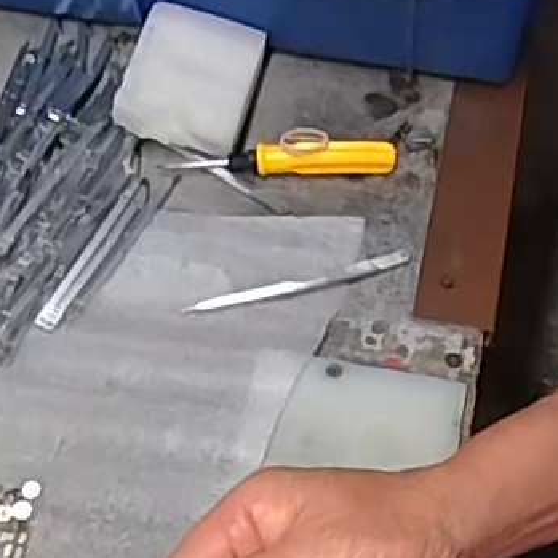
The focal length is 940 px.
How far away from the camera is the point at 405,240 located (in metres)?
0.46

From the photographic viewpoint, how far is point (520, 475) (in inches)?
12.26

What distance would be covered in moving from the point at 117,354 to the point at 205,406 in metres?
0.05

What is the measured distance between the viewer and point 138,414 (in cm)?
40.8

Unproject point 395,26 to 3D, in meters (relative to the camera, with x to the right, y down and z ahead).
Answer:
(0.059, -0.125, 0.480)

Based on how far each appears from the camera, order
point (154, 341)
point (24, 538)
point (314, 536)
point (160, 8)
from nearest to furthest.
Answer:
point (314, 536) < point (24, 538) < point (154, 341) < point (160, 8)

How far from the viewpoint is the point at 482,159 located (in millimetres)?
459

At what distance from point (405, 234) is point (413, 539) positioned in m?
0.20

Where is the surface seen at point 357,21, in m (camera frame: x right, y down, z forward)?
(0.041, -0.128, 0.485)

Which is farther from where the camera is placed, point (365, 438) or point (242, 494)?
point (365, 438)

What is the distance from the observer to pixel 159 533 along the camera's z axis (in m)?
0.38

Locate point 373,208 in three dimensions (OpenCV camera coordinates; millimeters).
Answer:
(47, -34, 470)

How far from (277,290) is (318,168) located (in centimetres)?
7.5

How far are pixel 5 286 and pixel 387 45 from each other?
0.22 meters

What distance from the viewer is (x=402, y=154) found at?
48.9 cm

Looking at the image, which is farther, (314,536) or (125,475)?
(125,475)

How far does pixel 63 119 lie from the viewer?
0.50 m

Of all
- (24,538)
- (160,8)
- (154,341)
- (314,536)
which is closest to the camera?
(314,536)

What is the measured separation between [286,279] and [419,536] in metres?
0.18

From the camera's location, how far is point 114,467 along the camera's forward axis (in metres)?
0.40

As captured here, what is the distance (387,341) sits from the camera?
428 mm

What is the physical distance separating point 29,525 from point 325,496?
5.78 inches
